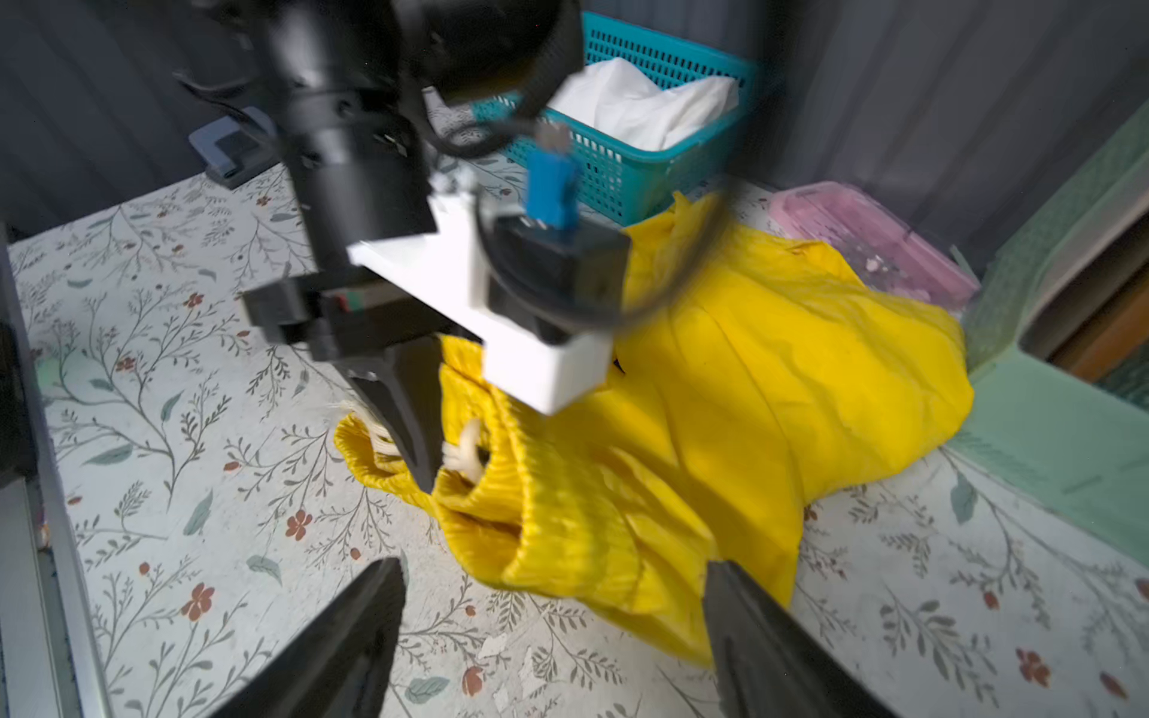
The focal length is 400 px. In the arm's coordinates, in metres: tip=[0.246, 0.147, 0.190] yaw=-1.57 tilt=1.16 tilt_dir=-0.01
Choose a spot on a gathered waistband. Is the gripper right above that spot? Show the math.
Gathered waistband: pixel (559, 498)
Spot straight below the gripper: (554, 659)
Offset right in the picture: about 0.000 m
Offset up in the picture: about 0.025 m
Picture right, in the arm's axes = (cos(yaw), sin(yaw)) = (cos(-1.57), sin(-1.57)) = (0.001, -1.000)
Picture up, in the arm's axes = (-sin(yaw), cos(yaw)) = (1.000, 0.001)
Move = offset right * picture right + offset up * picture up = 0.000 * (0.001, -1.000) + 0.025 * (1.000, 0.001) = (0.025, 0.000) m
Goal = tip + move = (0.246, 0.147) + (0.025, 0.000) = (0.271, 0.147) m
Distance to move = sqrt(0.025^2 + 0.000^2) = 0.025 m
Lined up (within 0.02 m)? 0.025 >= 0.02, so no
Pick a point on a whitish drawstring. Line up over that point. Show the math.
Whitish drawstring: pixel (470, 447)
Spot straight below the gripper: (554, 659)
Offset right in the picture: about -0.035 m
Offset up in the picture: about 0.051 m
Picture right, in the arm's axes = (cos(yaw), sin(yaw)) = (cos(-1.57), sin(-1.57)) = (0.001, -1.000)
Picture up, in the arm's axes = (-sin(yaw), cos(yaw)) = (1.000, 0.001)
Move = offset right * picture right + offset up * picture up = -0.035 * (0.001, -1.000) + 0.051 * (1.000, 0.001) = (0.051, 0.035) m
Goal = tip + move = (0.246, 0.147) + (0.051, 0.035) = (0.297, 0.182) m
Distance to move = sqrt(0.051^2 + 0.035^2) = 0.062 m
Lined up before moving (within 0.02 m)? 0.062 >= 0.02, so no
